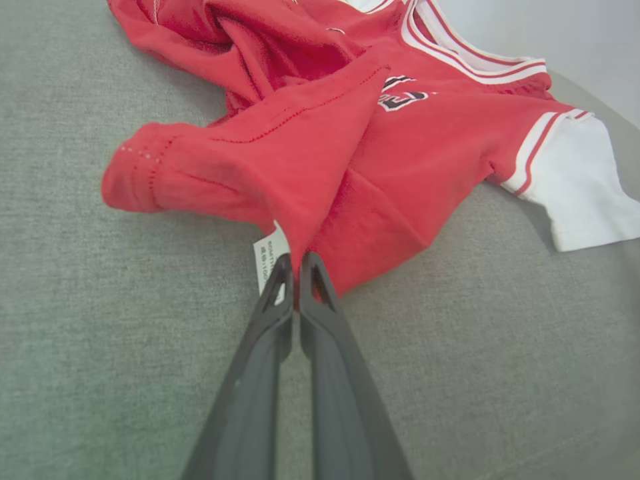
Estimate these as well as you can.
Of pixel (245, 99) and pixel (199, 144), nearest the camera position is pixel (199, 144).
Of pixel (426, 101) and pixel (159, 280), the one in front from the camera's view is pixel (159, 280).
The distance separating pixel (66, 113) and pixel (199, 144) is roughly 0.10 metres.
